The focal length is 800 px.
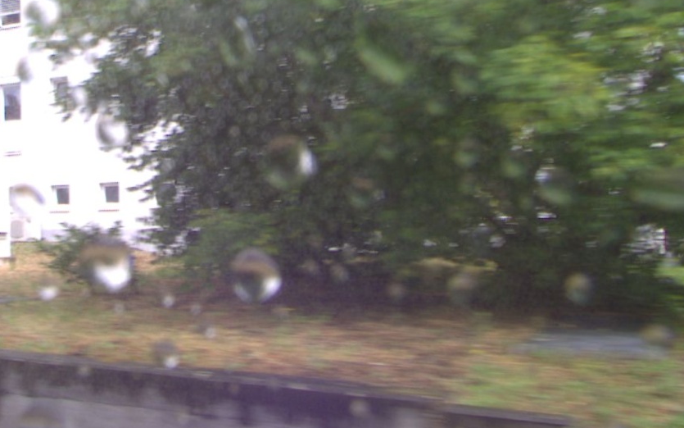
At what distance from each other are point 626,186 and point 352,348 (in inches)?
80.3

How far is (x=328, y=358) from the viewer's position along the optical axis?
14.6ft

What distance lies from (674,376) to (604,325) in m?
1.74

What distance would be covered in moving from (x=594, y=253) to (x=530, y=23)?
2236mm

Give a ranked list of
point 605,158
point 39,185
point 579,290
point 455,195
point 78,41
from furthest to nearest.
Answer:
point 39,185
point 579,290
point 78,41
point 455,195
point 605,158

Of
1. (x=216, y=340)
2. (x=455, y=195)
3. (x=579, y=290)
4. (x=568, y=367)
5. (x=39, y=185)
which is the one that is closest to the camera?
(x=568, y=367)

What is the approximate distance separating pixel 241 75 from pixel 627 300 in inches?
142

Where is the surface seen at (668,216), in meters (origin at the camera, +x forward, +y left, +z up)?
(7.12, -2.53, -0.02)

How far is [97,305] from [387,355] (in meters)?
3.37

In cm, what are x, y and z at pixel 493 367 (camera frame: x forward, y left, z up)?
(442, -75, -77)

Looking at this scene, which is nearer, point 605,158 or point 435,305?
point 605,158

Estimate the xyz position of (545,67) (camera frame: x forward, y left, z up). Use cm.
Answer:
(518, -117, 83)

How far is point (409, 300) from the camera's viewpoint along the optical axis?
7830 mm

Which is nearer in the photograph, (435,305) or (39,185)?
(435,305)

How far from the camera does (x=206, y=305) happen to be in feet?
23.2

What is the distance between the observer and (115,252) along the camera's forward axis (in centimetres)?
803

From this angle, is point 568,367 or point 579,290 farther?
point 579,290

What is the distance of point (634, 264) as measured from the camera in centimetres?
714

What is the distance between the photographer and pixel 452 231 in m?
6.32

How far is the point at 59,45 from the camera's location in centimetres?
617

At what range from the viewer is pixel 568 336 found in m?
5.58

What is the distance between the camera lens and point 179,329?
219 inches

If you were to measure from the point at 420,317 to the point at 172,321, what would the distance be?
6.42 feet
